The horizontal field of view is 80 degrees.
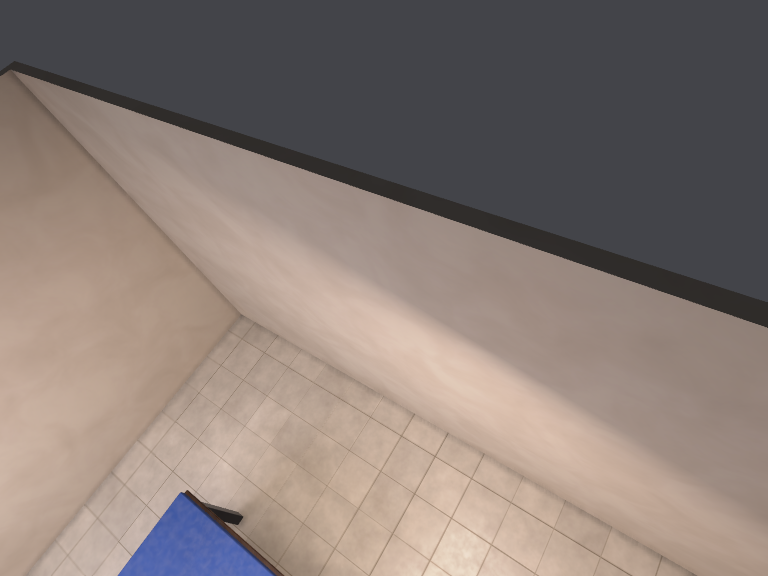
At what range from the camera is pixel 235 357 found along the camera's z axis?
424.0 cm

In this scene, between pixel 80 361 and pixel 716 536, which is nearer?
pixel 716 536

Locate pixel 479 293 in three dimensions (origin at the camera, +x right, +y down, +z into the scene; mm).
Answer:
(307, 18, 1470)

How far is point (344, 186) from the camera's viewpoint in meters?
1.408

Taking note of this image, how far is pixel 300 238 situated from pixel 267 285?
1092 millimetres

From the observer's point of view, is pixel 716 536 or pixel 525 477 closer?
pixel 716 536

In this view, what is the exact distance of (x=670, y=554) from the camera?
8.870ft

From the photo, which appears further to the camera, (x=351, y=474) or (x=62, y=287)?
(x=351, y=474)

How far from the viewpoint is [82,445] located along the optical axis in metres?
3.547

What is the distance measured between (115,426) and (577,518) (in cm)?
356.5

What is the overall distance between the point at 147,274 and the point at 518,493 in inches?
123.32

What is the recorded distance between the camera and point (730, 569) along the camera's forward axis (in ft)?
7.527

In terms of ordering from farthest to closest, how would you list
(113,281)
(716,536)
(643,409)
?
1. (113,281)
2. (716,536)
3. (643,409)

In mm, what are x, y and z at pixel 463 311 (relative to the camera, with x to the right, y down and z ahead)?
(285, 84, 1642)

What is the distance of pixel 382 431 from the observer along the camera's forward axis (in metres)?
3.594

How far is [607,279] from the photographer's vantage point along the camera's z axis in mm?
1072

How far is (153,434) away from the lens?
13.078ft

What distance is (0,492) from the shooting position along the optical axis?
10.315 ft

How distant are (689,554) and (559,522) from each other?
74.5 cm

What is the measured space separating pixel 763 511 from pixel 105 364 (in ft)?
12.771

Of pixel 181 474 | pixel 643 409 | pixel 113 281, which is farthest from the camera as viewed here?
pixel 181 474

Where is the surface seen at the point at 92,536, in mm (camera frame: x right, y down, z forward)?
(-2301, 1962, 3615)

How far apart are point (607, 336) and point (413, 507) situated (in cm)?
249.0
